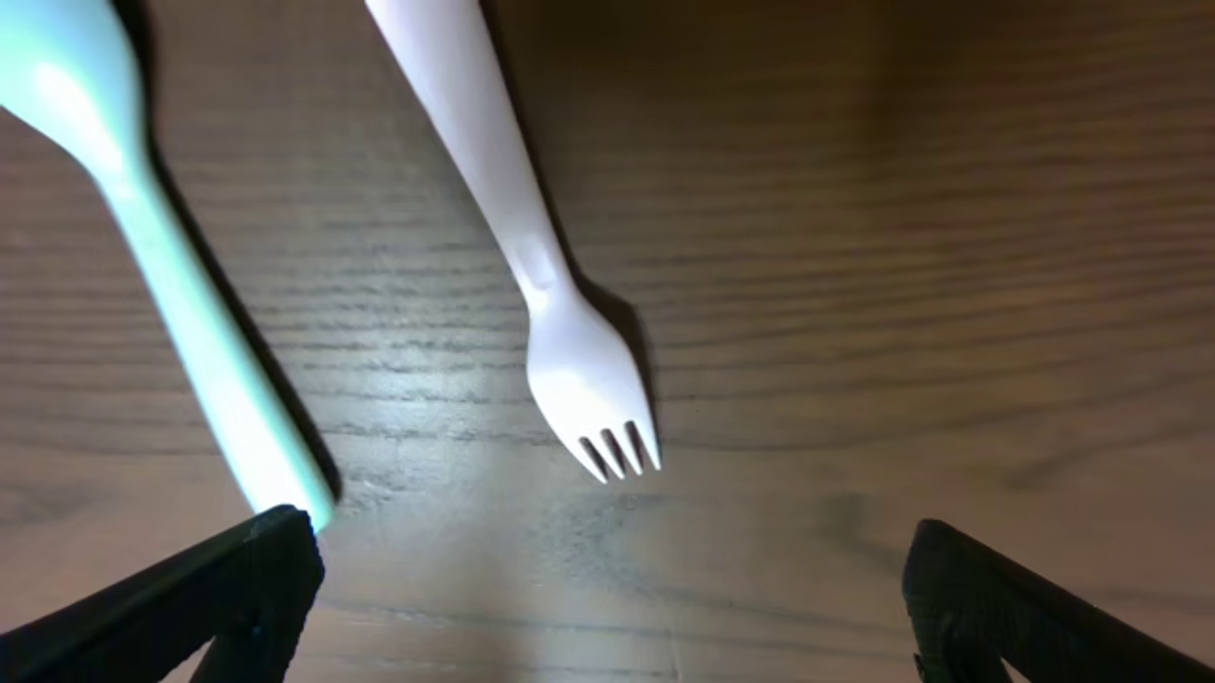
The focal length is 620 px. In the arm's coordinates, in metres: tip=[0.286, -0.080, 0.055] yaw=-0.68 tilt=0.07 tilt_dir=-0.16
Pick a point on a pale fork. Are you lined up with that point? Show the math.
Pale fork: at (583, 378)
Where the gripper would land: (588, 389)
Gap right in the picture ≈ -0.001 m
Gap up in the picture ≈ 0.003 m
Picture right, in the arm's axes = (cos(yaw), sin(yaw)) = (cos(-0.68), sin(-0.68)) = (0.778, -0.629)
Picture up, in the arm's axes = (-sin(yaw), cos(yaw)) = (0.629, 0.778)
Move = gap right × picture right + gap up × picture up = -0.001 × (0.778, -0.629) + 0.003 × (0.629, 0.778) = (0.001, 0.003) m
Goal = tip + move = (0.286, -0.080) + (0.001, 0.003) = (0.287, -0.077) m
Distance to move = √(0.001² + 0.003²) = 0.003 m
Lined up (within 0.02 m)? 0.003 < 0.02, so yes
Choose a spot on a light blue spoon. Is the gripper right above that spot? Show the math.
Light blue spoon: at (69, 74)
Where the gripper would land: (588, 389)
Gap right in the picture ≈ -0.101 m
Gap up in the picture ≈ 0.070 m
Picture right, in the arm's axes = (cos(yaw), sin(yaw)) = (cos(-0.68), sin(-0.68)) = (0.778, -0.629)
Picture up, in the arm's axes = (-sin(yaw), cos(yaw)) = (0.629, 0.778)
Move = gap right × picture right + gap up × picture up = -0.101 × (0.778, -0.629) + 0.070 × (0.629, 0.778) = (-0.035, 0.118) m
Goal = tip + move = (0.286, -0.080) + (-0.035, 0.118) = (0.251, 0.038) m
Distance to move = √((-0.035)² + 0.118²) = 0.123 m
Lined up (within 0.02 m)? 0.123 ≥ 0.02, so no
